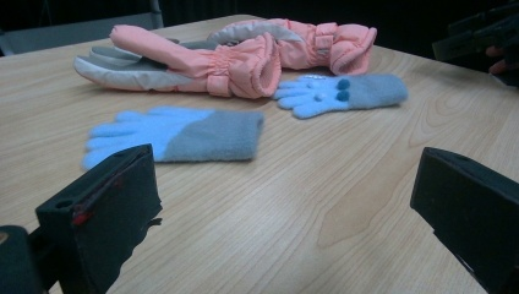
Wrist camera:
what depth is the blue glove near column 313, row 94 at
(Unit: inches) Approximately 10.5 inches.
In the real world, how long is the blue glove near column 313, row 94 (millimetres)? 126 millimetres, roughly.
